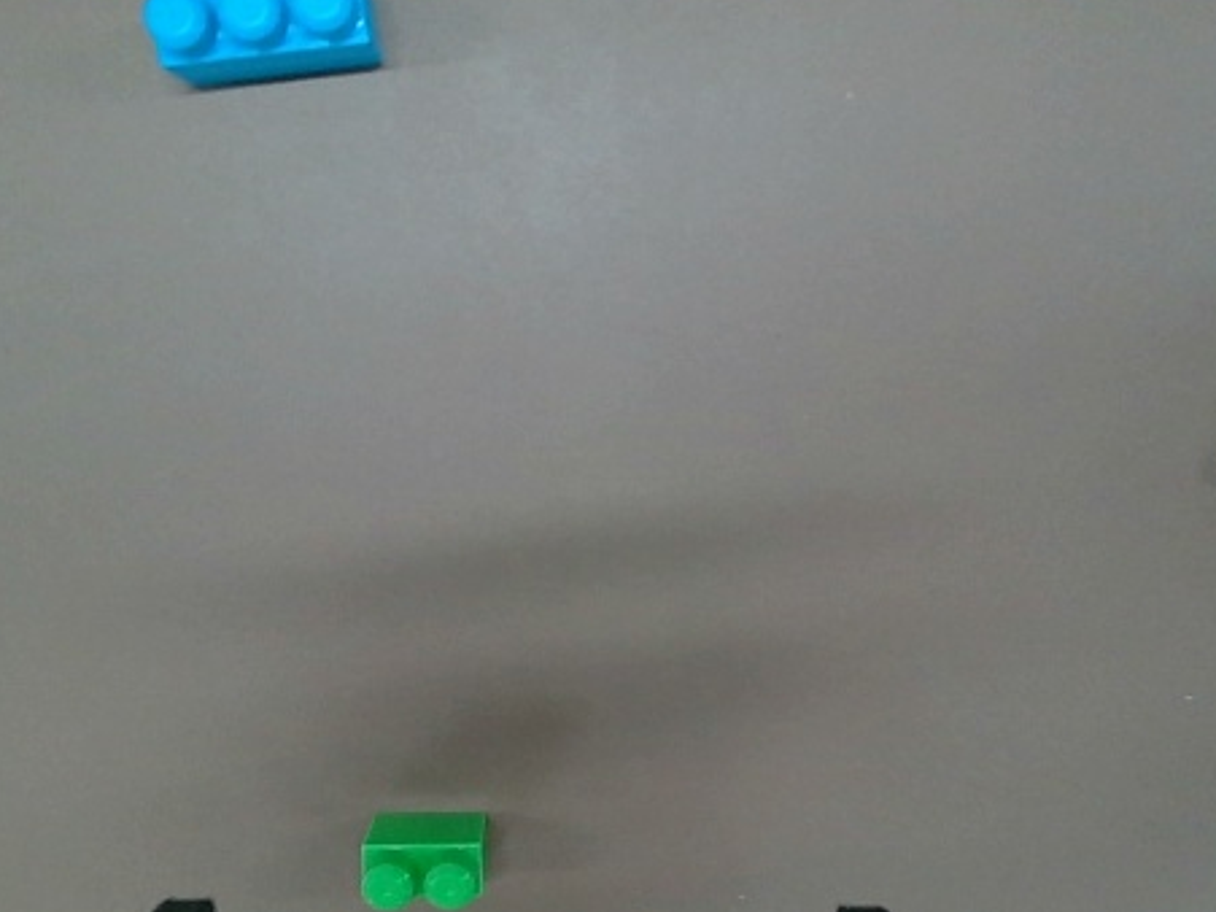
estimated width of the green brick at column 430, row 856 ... 4.3 cm
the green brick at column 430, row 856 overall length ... 6.2 cm
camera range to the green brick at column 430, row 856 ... 54.1 cm
